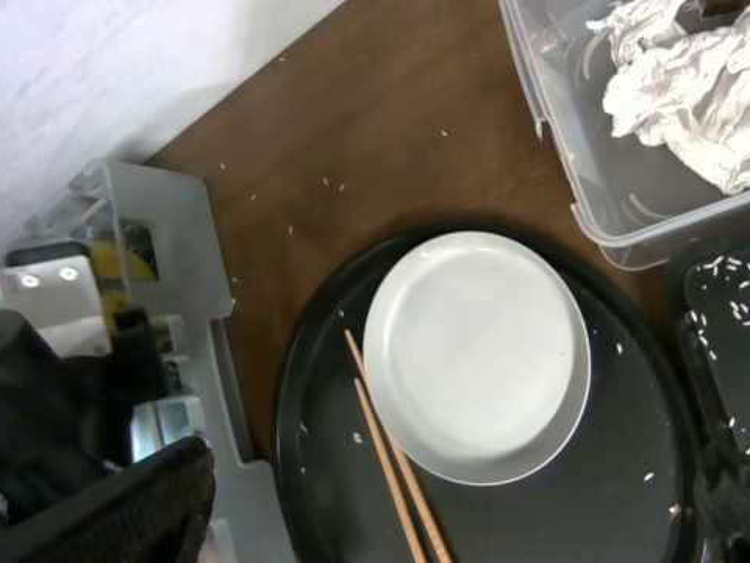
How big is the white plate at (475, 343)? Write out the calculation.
True size ≈ 18.9 cm
Opposite edges: (476, 233), (476, 484)
Size in the image = 484 − 233 = 251 px
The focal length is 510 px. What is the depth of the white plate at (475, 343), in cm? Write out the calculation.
Depth = focal length × true size ÷ size in the image = 510 × 18.9 ÷ 251 = 38.4 cm
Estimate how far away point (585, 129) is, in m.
0.354
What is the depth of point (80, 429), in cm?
27.0
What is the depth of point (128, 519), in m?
0.071
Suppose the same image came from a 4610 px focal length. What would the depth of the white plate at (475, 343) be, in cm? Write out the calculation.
Depth = focal length × true size ÷ size in the image = 4610 × 18.9 ÷ 251 = 347.1 cm
